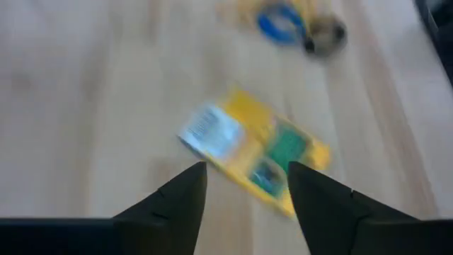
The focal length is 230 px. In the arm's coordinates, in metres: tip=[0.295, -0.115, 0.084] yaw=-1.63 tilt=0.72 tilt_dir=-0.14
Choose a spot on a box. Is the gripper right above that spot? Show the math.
Box: pixel (255, 153)
Spot straight below the gripper: (232, 192)
Gap right in the image ~ 0.020 m
Gap up in the image ~ 0.033 m
Image right, in the arm's axes = (cos(yaw), sin(yaw)) = (cos(-1.63), sin(-1.63)) = (-0.059, -0.998)
Image up, in the arm's axes = (-sin(yaw), cos(yaw)) = (0.998, -0.059)
Move = gap right * image right + gap up * image up = 0.020 * (-0.059, -0.998) + 0.033 * (0.998, -0.059) = (0.032, -0.022) m
Goal = tip + move = (0.295, -0.115) + (0.032, -0.022) = (0.327, -0.137) m
Length of the move = sqrt(0.032**2 + (-0.022)**2) = 0.039 m
Lined up (within 0.02 m)? 0.039 >= 0.02, so no
